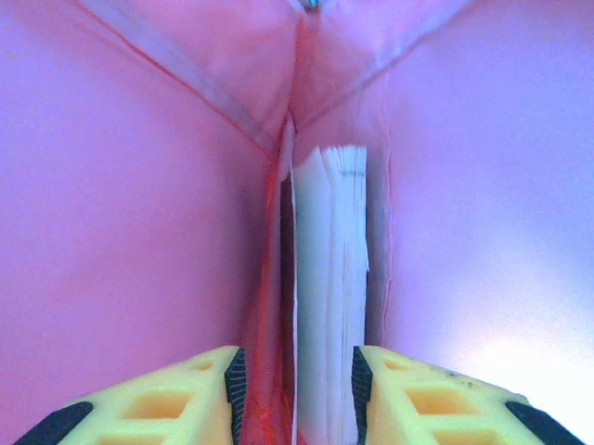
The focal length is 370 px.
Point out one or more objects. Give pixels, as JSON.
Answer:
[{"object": "white book", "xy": [329, 297]}]

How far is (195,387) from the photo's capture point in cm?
6.9

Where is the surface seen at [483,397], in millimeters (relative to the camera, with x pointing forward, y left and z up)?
(65, -33, -31)

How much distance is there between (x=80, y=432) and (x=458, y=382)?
6.6cm

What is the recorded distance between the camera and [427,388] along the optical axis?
7.0 cm

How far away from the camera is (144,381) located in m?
0.072

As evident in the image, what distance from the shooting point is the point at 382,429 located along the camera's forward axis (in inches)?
2.66

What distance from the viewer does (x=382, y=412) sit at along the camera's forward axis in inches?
2.64

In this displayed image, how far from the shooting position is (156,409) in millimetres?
71

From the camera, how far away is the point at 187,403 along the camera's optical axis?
0.215 ft

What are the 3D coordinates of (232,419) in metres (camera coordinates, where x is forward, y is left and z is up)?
(0.085, 0.015, -0.045)

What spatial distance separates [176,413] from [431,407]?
50mm

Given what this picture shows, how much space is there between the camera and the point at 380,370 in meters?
0.076
